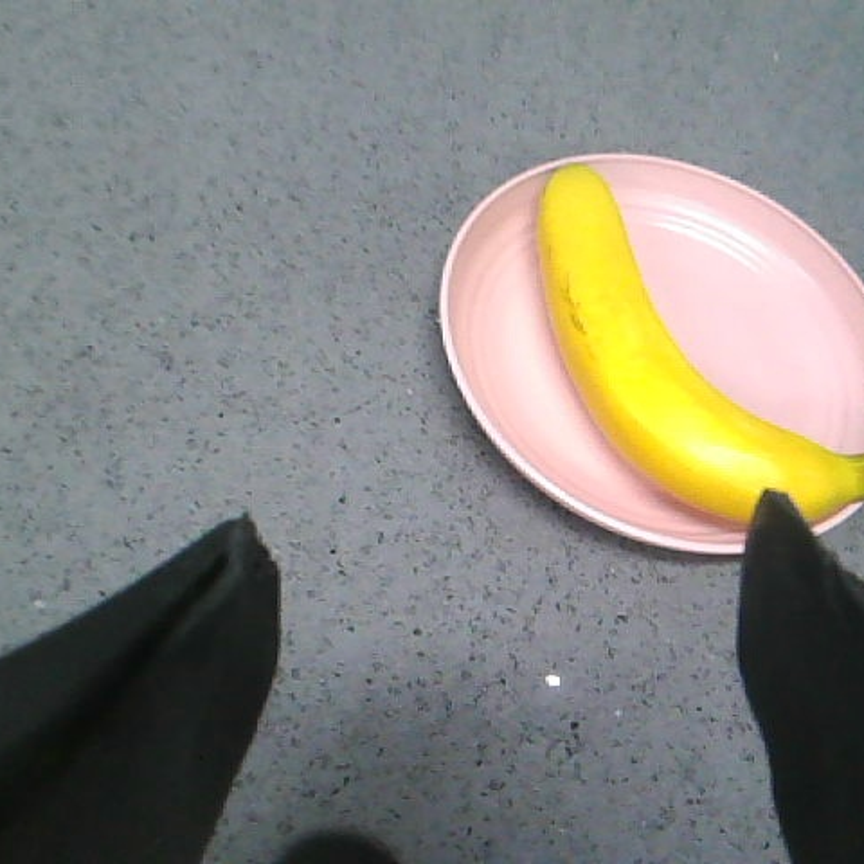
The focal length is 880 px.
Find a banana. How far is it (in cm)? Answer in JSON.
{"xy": [697, 441], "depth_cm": 30.9}
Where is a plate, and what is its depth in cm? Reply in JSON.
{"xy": [765, 306], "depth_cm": 40.1}
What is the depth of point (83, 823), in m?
0.073
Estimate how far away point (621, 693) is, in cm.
29.9
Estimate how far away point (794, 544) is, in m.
0.106
